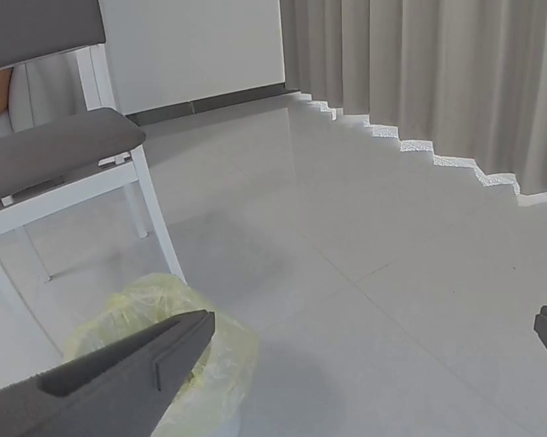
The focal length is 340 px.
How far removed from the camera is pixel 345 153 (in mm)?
1488

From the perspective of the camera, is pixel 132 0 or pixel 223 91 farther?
pixel 223 91

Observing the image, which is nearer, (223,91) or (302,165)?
(302,165)

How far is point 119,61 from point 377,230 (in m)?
1.80

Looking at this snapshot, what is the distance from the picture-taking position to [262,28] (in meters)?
2.13

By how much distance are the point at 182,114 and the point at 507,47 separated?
6.357ft

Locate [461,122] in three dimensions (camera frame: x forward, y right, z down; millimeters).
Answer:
(1164, 726, -359)

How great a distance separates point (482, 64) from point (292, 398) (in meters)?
1.18

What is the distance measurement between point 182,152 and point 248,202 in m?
0.64

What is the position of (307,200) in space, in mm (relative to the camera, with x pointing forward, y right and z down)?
(1213, 119, -62)

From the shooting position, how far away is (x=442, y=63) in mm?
1083

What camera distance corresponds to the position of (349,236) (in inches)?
39.72

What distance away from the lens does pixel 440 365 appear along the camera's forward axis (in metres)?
0.62

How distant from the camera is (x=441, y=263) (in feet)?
2.78

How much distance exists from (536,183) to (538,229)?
19.3 cm

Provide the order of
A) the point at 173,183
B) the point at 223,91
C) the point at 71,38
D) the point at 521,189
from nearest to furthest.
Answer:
the point at 71,38 < the point at 521,189 < the point at 173,183 < the point at 223,91

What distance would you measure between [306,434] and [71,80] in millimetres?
1441

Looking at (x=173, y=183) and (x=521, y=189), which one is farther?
(x=173, y=183)

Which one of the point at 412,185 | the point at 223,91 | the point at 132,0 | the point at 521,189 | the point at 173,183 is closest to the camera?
the point at 521,189

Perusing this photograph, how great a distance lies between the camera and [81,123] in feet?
2.48

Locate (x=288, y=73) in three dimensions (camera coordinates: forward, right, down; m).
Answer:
(2.313, 0.072, -1.018)

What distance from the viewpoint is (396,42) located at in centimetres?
134.8

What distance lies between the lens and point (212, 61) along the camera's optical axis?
2.12 metres
